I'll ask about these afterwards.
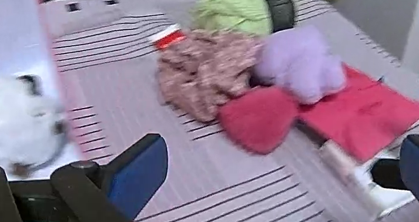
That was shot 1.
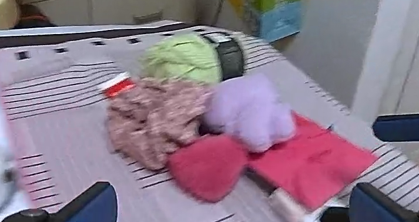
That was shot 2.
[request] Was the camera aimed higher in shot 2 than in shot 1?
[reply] yes
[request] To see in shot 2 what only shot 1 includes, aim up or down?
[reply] down
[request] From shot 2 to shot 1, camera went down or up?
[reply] down
